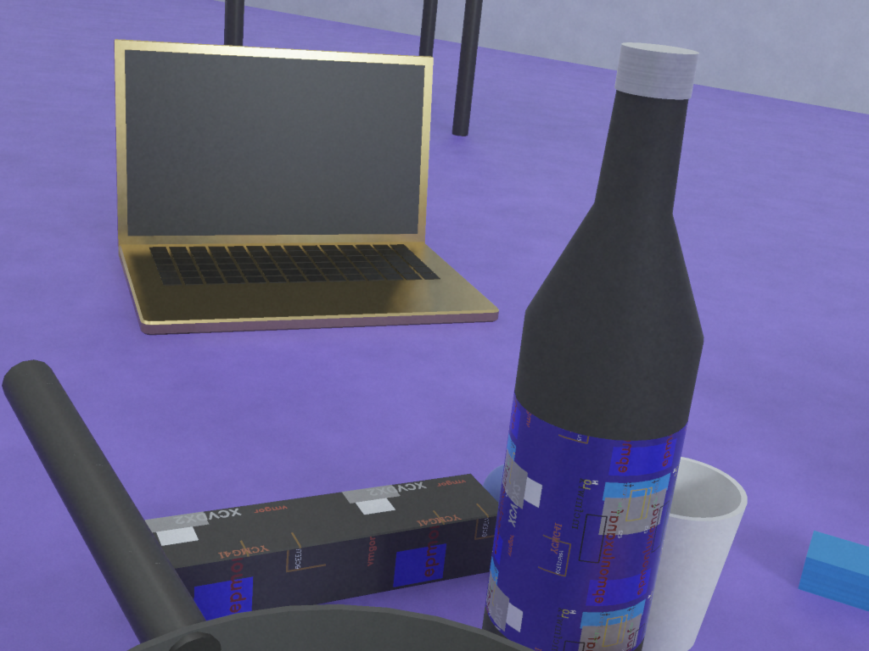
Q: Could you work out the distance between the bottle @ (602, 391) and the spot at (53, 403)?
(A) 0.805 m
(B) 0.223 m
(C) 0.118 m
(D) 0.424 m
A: B
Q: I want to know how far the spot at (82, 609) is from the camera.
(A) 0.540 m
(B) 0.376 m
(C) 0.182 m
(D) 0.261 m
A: A
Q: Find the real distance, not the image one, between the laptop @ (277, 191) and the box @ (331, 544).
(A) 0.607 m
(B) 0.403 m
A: A
